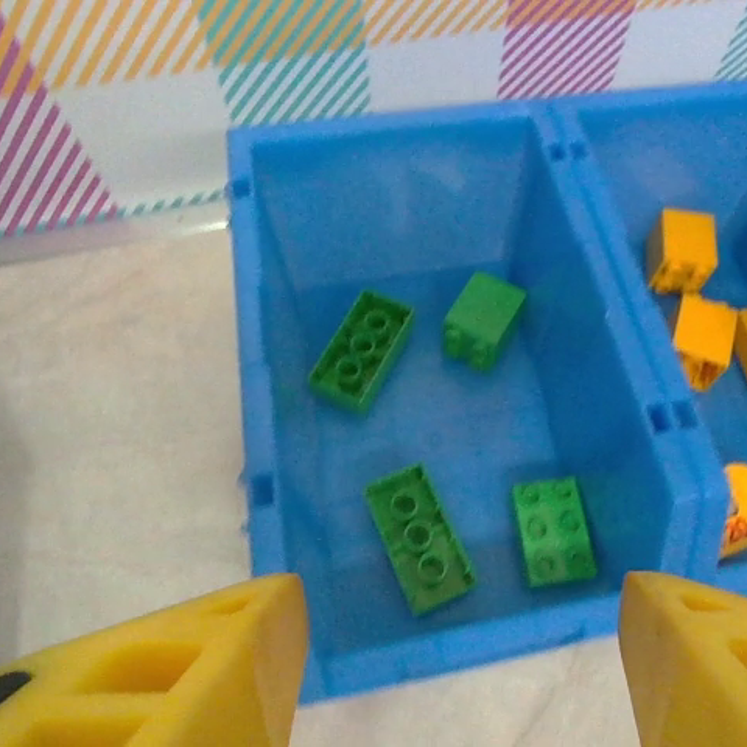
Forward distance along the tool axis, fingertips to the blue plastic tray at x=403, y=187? ~10.1 inches
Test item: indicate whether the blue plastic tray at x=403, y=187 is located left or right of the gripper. Left
